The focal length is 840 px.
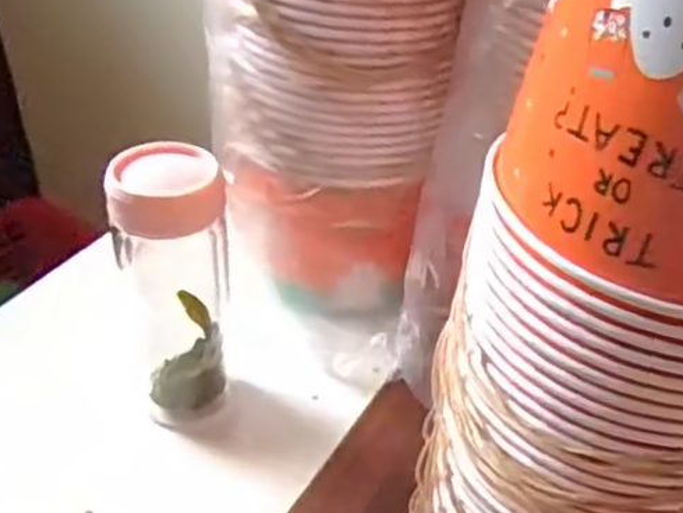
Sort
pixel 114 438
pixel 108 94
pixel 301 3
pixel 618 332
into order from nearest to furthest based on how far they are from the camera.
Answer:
pixel 618 332, pixel 301 3, pixel 114 438, pixel 108 94

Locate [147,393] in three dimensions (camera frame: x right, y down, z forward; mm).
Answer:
(-131, 94, 592)

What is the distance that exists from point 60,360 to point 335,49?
294 millimetres

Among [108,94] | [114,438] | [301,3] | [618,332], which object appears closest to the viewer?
[618,332]

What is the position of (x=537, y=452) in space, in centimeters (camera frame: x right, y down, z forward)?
(8.5, 8.5, 35.8)

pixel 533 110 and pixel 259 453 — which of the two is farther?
pixel 259 453

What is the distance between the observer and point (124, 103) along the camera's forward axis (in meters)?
1.254

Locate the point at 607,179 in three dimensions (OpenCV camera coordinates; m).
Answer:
(0.094, -0.027, 0.290)

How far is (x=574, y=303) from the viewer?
0.310 meters

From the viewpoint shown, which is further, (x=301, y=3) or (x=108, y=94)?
(x=108, y=94)

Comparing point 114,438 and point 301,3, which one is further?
point 114,438

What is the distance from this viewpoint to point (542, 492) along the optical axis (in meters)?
0.361

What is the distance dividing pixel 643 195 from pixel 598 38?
0.056m

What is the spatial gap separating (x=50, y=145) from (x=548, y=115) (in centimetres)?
98.7

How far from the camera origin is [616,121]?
0.281 metres

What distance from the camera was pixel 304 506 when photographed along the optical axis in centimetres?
52.6

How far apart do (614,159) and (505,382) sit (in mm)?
121

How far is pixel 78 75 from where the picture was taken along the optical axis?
3.926ft

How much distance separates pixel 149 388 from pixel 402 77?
270 millimetres

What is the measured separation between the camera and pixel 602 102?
0.934 feet

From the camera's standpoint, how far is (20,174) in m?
1.168

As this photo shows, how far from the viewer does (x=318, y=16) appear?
0.511 meters

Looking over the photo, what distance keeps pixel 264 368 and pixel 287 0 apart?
9.71 inches
